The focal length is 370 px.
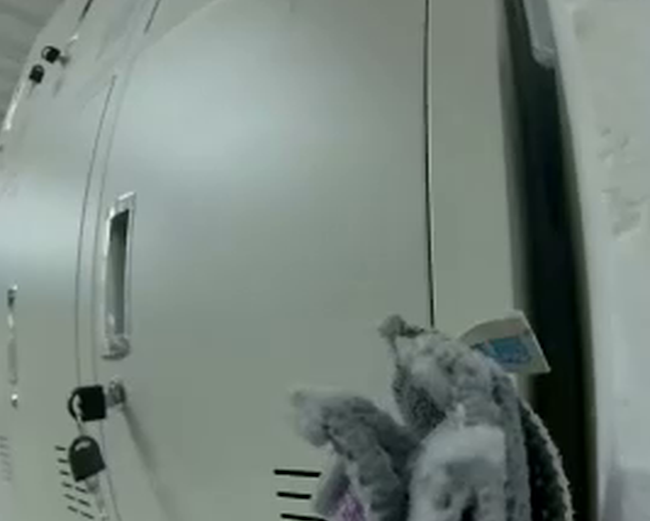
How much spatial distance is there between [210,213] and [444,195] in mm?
128

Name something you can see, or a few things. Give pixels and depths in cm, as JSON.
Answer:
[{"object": "door", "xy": [273, 261], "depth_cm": 18.2}]

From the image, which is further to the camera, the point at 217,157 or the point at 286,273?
the point at 217,157

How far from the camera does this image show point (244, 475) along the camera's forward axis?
170 millimetres

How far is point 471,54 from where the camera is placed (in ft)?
0.503

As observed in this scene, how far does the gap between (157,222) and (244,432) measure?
5.56 inches

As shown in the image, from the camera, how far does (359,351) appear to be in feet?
0.480

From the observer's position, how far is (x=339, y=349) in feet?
0.497

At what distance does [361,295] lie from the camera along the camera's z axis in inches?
5.95

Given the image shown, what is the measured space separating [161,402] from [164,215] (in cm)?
10.9

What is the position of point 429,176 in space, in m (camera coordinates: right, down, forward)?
(0.039, -0.034, 0.147)

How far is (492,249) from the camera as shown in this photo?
12.5 cm

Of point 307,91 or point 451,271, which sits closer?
point 451,271

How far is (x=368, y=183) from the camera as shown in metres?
0.162

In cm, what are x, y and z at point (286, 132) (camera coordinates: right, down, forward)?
(-2.1, -6.3, 19.8)

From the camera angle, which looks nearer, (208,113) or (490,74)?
(490,74)

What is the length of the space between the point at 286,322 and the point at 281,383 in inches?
1.06

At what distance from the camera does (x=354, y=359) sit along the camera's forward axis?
14.7 centimetres
